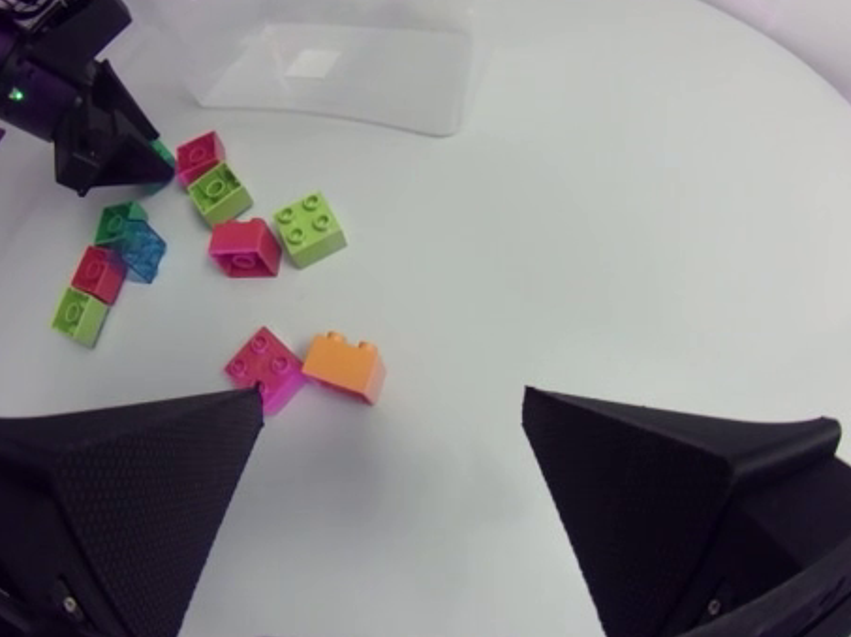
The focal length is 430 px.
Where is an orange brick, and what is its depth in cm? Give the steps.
Location: (344, 363)
Endpoints: (335, 390), (354, 343)
Span in the image = sqrt((354 - 335)^2 + (390 - 343)^2) = 51 px
True span ≈ 2.2 cm
Distance from the camera = focal length * true span / span in the image = 430 * 2.2 / 51 = 18.5 cm
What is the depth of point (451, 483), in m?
0.188
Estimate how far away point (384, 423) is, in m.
0.203
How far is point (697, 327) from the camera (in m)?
0.206
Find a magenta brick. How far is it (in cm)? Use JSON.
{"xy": [262, 363], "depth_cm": 20.2}
